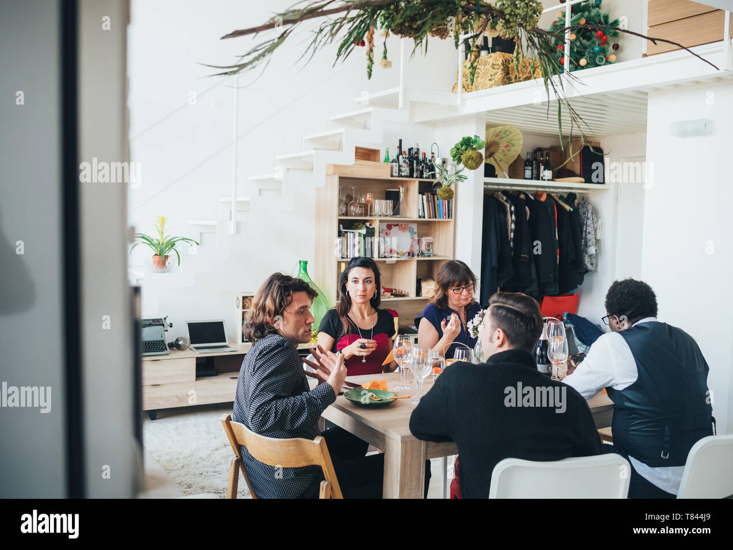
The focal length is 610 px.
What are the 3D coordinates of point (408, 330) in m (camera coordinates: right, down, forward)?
(0.38, 0.50, 5.50)

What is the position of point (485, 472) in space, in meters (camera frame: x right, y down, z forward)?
(0.35, 0.58, 1.78)

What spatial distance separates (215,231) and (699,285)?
141 inches

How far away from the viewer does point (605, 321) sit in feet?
21.7

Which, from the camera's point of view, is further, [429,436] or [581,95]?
[581,95]

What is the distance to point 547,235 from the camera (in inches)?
242

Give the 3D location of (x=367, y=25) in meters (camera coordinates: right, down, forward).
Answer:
(0.00, -0.54, 1.31)

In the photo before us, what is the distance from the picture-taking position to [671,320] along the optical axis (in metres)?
4.21

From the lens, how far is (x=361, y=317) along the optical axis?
135 inches

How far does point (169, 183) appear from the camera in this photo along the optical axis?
4912 mm

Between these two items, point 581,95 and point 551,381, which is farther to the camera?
point 581,95

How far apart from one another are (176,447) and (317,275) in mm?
2061

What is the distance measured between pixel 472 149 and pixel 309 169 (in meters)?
1.49

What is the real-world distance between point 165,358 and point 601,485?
3.52m

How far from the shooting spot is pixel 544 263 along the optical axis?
242 inches

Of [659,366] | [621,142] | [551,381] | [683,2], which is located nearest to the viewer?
[551,381]

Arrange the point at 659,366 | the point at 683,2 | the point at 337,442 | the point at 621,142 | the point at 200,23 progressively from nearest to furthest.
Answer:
the point at 659,366
the point at 337,442
the point at 683,2
the point at 200,23
the point at 621,142

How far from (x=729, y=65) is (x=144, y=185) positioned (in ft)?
13.4

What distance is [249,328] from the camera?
2.27m

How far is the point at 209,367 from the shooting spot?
16.2 ft

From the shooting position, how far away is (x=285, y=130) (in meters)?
5.45

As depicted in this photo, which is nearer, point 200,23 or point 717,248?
point 717,248

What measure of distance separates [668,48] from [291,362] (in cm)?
330
